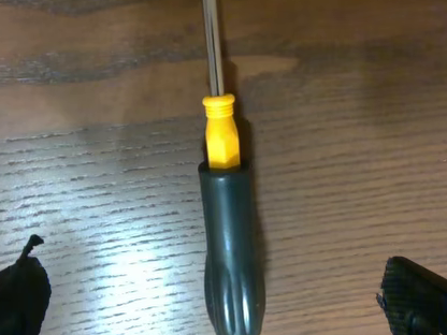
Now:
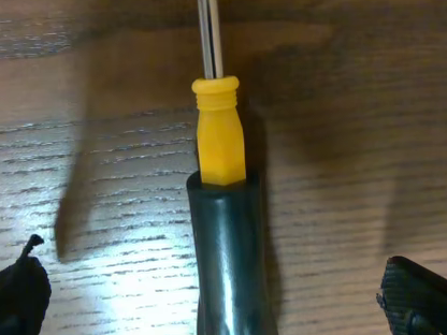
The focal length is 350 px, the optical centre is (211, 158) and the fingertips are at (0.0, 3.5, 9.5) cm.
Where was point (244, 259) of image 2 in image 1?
[240, 221]
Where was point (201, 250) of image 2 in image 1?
[208, 216]
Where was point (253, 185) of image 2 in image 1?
[245, 169]
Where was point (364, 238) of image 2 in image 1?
[325, 209]
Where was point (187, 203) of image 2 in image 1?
[197, 184]
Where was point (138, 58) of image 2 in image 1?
[163, 81]
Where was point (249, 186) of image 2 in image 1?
[242, 170]
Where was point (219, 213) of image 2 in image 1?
[221, 187]
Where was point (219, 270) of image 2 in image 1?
[222, 228]
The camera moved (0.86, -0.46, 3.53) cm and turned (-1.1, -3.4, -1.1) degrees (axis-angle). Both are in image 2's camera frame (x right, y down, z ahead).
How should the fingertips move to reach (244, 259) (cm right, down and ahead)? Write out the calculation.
In image 1: (240, 221)
Lens distortion: small
With the camera's turn undone = (240, 221) rotated by (1.1, 3.4, 1.1) degrees = (260, 215)
Parallax in y = 215 − 259 = -44 px
Pixels from centre = 215 − 158 = 57 px
Depth = (focal length × move down − pixels from centre × move ahead) ÷ parallax = (350 × (-0.46) − 57 × 3.53) ÷ (-44) = (-161 − 201.21) ÷ (-44) = -362.21 ÷ (-44) = 8.2 cm
Right of the camera = (x − centre x) × depth ÷ focal length = (244 − 211) × 8.2 ÷ 350 = 0.8 cm
Down from the camera = (y − centre y) × depth ÷ focal length = (259 − 158) × 8.2 ÷ 350 = 2.4 cm
Offset = (right, down, depth) − fingertips = (0.8, 2.4, 8.2) − (0.0, 3.5, 9.5) = (0.8, -1.1, -1.3) cm
Is that point where the fingertips would close? maybe
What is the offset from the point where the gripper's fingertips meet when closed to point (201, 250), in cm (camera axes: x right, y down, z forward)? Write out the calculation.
In image 1: (208, 216)
Lens distortion: small
With the camera's turn undone = (208, 216) rotated by (1.1, 3.4, 1.1) degrees = (228, 209)
Parallax in y = 209 − 250 = -41 px
Pixels from centre = 209 − 158 = 51 px
Depth = (focal length × move down − pixels from centre × move ahead) ÷ parallax = (350 × (-0.46) − 51 × 3.53) ÷ (-41) = (-161 − 180.03) ÷ (-41) = -341.03 ÷ (-41) = 8.3 cm
Right of the camera = (x − centre x) × depth ÷ focal length = (201 − 211) × 8.3 ÷ 350 = -0.2 cm
Down from the camera = (y − centre y) × depth ÷ focal length = (250 − 158) × 8.3 ÷ 350 = 2.2 cm
Offset = (right, down, depth) − fingertips = (-0.2, 2.2, 8.3) − (0.0, 3.5, 9.5) = (-0.2, -1.3, -1.2) cm
Is that point where the fingertips would close? maybe
